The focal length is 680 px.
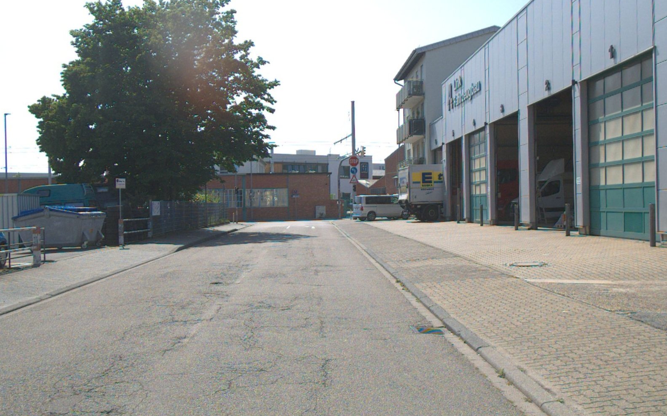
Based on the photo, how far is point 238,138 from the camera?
3459cm

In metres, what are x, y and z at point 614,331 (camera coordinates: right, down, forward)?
(3.05, 1.28, 7.46)

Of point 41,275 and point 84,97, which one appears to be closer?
point 41,275

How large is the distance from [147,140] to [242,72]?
7.64m

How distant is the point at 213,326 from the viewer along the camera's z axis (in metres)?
8.60

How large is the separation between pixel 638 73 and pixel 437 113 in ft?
102

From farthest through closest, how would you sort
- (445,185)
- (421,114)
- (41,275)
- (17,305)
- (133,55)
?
1. (421,114)
2. (445,185)
3. (133,55)
4. (41,275)
5. (17,305)

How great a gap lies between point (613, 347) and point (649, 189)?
1287 cm

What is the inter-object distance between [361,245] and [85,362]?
18.4 m

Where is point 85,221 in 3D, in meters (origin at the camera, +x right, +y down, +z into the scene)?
(-8.45, 0.44, 23.14)

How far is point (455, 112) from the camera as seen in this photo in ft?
135

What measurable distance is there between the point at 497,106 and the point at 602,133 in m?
10.9

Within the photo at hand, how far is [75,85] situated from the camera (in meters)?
34.2

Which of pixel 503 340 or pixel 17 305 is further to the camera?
pixel 17 305

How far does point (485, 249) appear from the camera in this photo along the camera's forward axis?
19248mm

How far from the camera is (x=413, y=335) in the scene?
8.21 meters

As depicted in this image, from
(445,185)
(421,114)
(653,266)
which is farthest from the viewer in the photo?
(421,114)

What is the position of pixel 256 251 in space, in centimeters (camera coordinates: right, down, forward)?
(-255, 136, 2238)

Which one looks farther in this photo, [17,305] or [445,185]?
[445,185]

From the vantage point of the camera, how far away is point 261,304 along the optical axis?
35.2 feet

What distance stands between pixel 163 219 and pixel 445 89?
20.9m

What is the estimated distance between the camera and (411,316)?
966 cm

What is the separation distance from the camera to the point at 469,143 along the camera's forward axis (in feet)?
127
